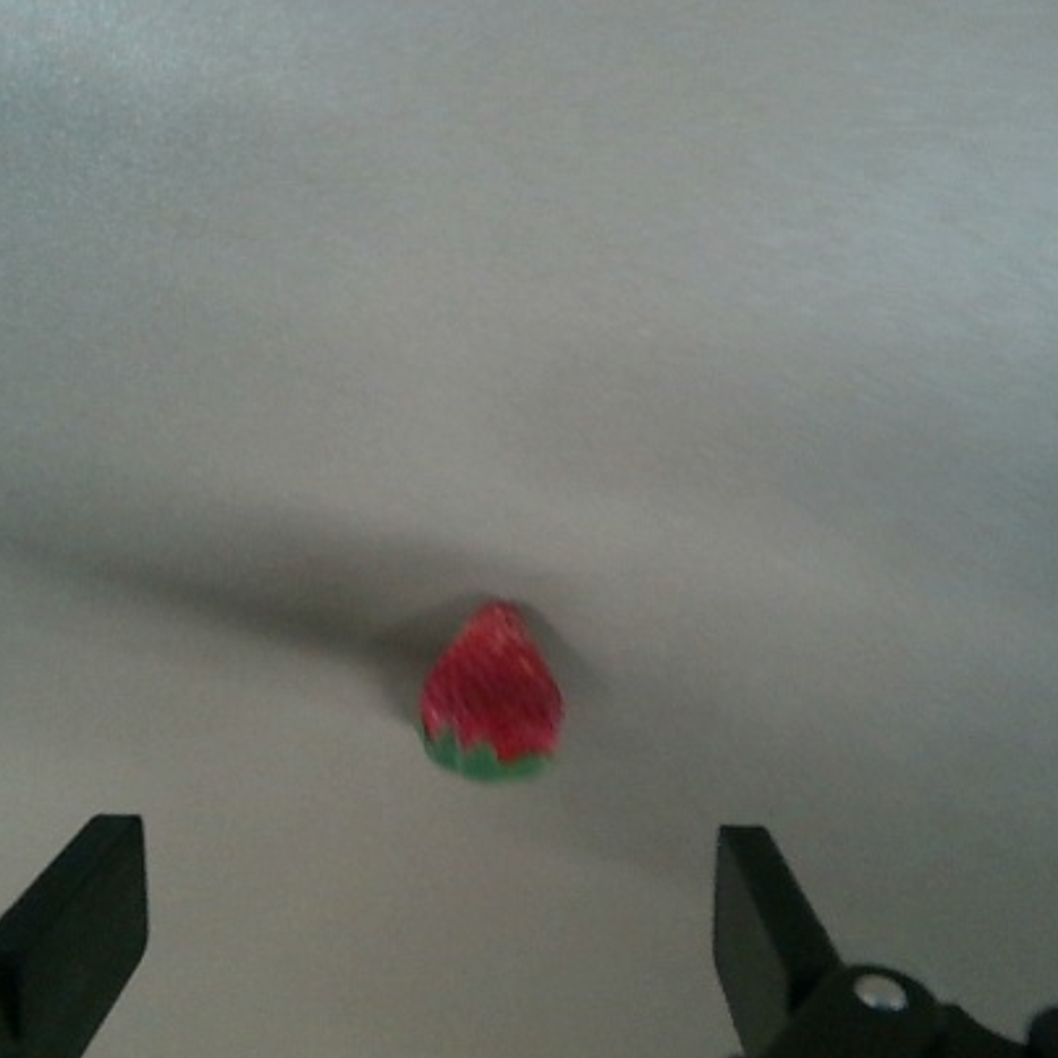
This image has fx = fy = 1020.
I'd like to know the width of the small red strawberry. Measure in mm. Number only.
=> 29
